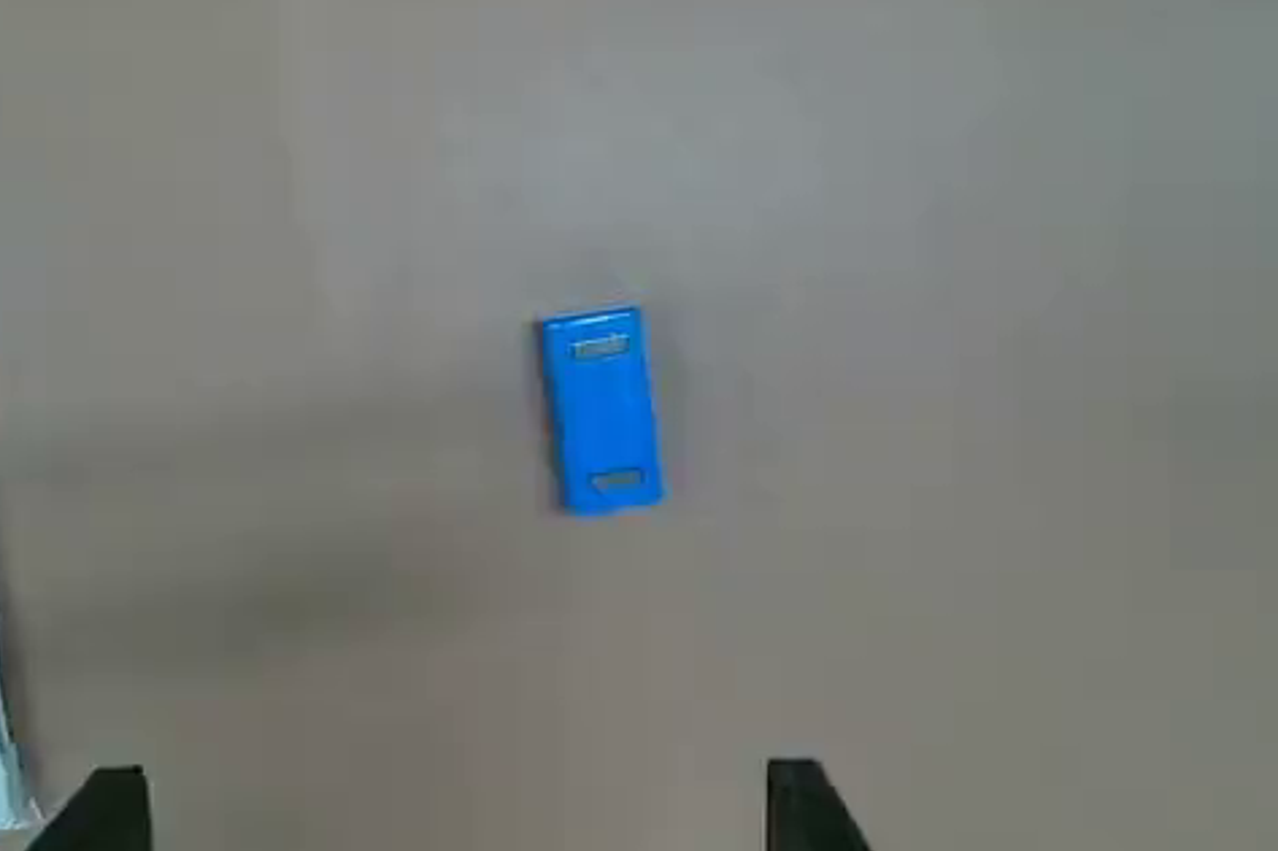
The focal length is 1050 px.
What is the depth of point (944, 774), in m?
0.629
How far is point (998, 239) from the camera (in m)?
0.592
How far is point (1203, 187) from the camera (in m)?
0.594
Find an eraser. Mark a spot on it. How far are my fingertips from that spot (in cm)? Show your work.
Where the fingertips would meet: pixel (467, 768), depth ~ 15.6 cm
Eraser: pixel (595, 409), depth ~ 56.2 cm
Ahead = object depth - fingertip depth = 56.2 - 15.6 = 40.6 cm
Right of the fingertips ~ 4.6 cm
Down from the fingertips ~ -5.1 cm
Total distance = sqrt(ahead**2 + right**2 + down**2) = sqrt(40.6**2 + 4.6**2 + (-5.1)**2) = 41.2 cm
